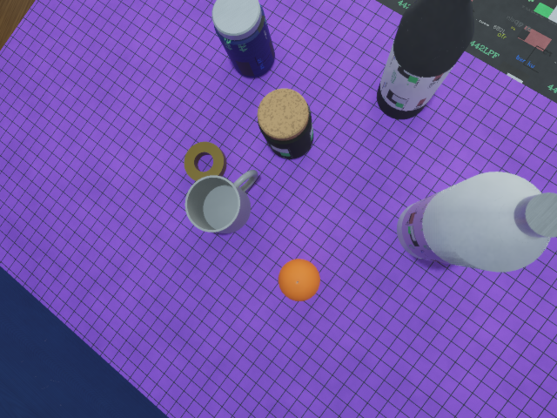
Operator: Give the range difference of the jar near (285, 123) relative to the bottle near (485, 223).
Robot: 18.4 centimetres
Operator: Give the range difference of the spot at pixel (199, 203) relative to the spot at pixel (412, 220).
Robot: 12.4 centimetres
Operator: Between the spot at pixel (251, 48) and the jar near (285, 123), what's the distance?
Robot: 13.1 centimetres
